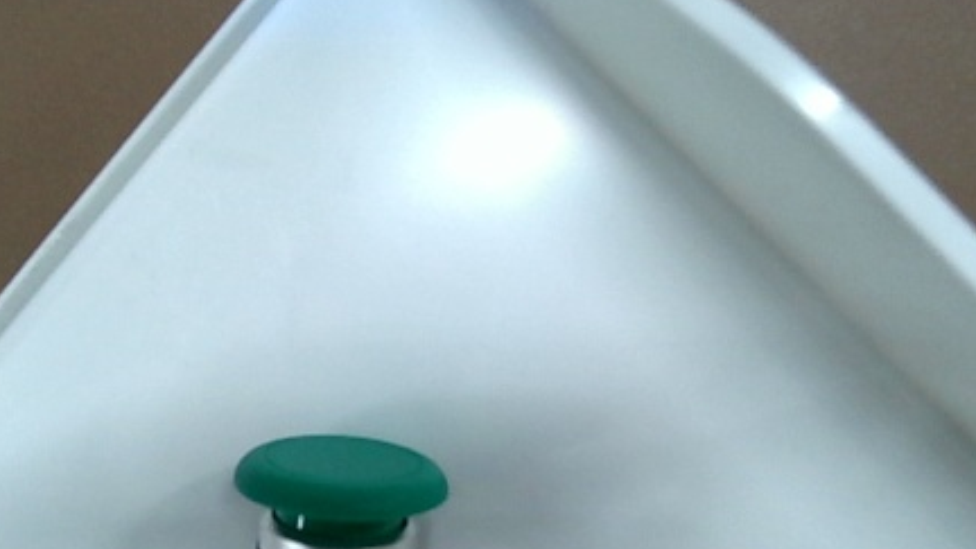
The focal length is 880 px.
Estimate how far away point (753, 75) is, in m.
0.179
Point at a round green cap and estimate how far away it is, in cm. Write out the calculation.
Position in the image: (337, 491)
Edges: (238, 490), (446, 490)
Size in the image = 446 - 238 = 208 px
True size ≈ 4.3 cm
Distance from the camera = focal length * true size / size in the image = 880 * 4.3 / 208 = 18.2 cm
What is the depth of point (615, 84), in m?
0.199
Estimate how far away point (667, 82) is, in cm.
19.3
